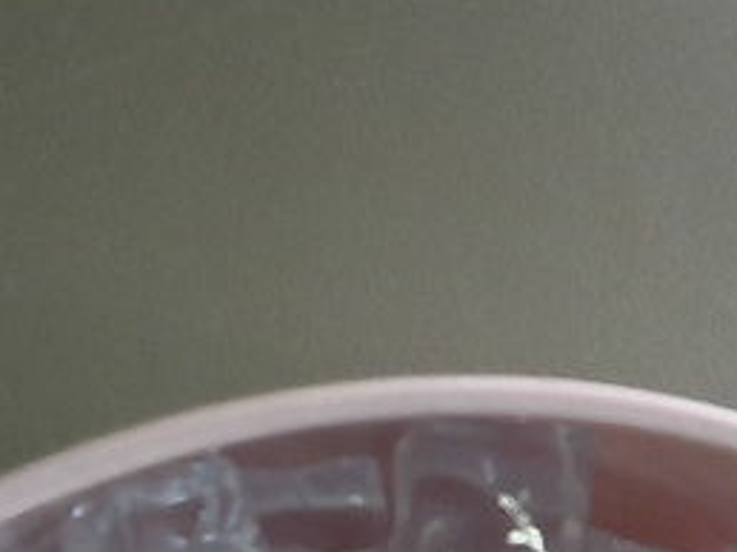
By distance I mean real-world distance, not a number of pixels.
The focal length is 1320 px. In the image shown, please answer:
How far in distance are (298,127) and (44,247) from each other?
1.75 inches

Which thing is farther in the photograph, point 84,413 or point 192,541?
point 84,413

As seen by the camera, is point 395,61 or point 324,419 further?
point 395,61

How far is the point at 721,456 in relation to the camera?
130mm

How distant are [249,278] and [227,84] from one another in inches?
1.23

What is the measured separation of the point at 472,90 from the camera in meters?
0.217

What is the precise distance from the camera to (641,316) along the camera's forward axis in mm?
221

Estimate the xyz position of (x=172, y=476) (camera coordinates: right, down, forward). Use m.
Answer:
(-0.024, 0.025, 0.164)

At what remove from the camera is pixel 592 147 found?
0.718ft

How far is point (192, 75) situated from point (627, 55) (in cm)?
7.1

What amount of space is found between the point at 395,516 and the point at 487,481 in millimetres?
13

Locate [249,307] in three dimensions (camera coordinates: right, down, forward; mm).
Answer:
(-19, 5, 216)

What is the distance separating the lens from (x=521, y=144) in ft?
0.715

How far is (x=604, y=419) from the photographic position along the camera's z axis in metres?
0.122

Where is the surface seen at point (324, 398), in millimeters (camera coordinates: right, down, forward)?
(-4, 11, 120)

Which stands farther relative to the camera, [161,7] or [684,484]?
[161,7]

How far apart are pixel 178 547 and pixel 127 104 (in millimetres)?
79

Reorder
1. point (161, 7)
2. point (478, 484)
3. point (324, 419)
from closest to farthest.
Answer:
1. point (324, 419)
2. point (478, 484)
3. point (161, 7)

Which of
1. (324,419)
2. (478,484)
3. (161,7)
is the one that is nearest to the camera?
(324,419)

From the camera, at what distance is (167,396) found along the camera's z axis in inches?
8.52

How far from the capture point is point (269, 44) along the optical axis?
21.4 cm

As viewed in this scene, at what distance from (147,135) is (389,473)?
0.251 ft

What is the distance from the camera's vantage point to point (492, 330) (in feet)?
0.721
